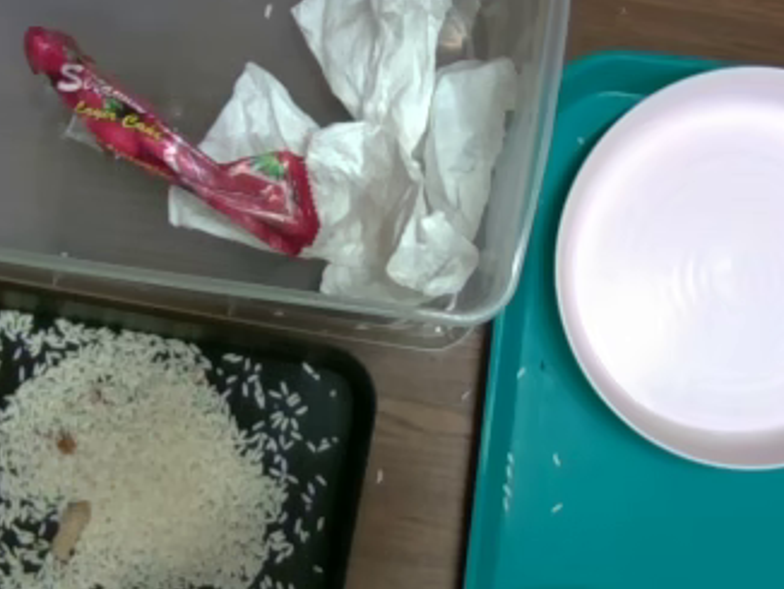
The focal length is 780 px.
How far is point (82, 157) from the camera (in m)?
0.374
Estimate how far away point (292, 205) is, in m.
0.347
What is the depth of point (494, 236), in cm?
32.2
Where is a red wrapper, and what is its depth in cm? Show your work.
Position in the image: (253, 186)
Edges: (27, 52), (318, 221)
Size in pixels = √((318 - 27)² + (221 - 52)²) = 337 px
True size ≈ 13.4 cm
Depth = focal length × true size / size in pixels = 780 × 13.4 / 337 = 31.0 cm
